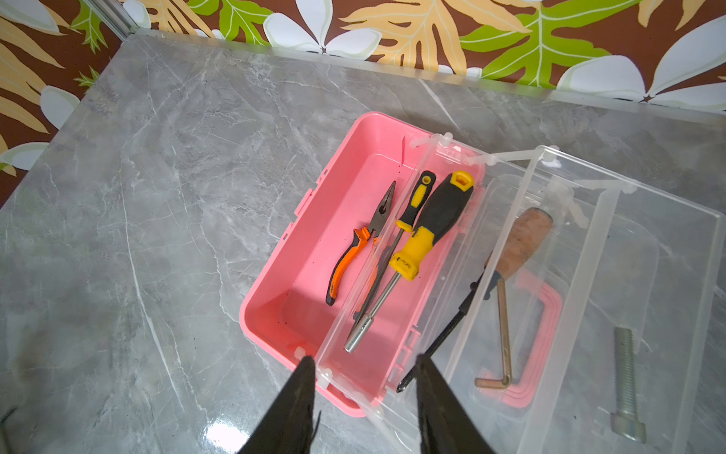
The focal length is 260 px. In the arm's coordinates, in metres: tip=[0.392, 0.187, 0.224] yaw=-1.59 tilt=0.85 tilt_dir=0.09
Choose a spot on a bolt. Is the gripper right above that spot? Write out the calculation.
Bolt: at (626, 385)
Spot straight below the gripper: (383, 346)
Error right in the picture ≈ 0.157 m
Error up in the picture ≈ -0.017 m
Picture right, in the arm's axes = (cos(yaw), sin(yaw)) = (cos(-1.59), sin(-1.59)) = (-0.019, -1.000)
Picture up, in the arm's axes = (-sin(yaw), cos(yaw)) = (1.000, -0.019)
Move = error right × picture right + error up × picture up = 0.157 × (-0.019, -1.000) + (-0.017) × (1.000, -0.019) = (-0.020, -0.157) m
Goal = tip + move = (0.392, 0.187) + (-0.020, -0.157) = (0.372, 0.030) m
Distance to move = √((-0.020)² + (-0.157)²) = 0.158 m
Lined up (within 0.02 m)? 0.158 ≥ 0.02, so no
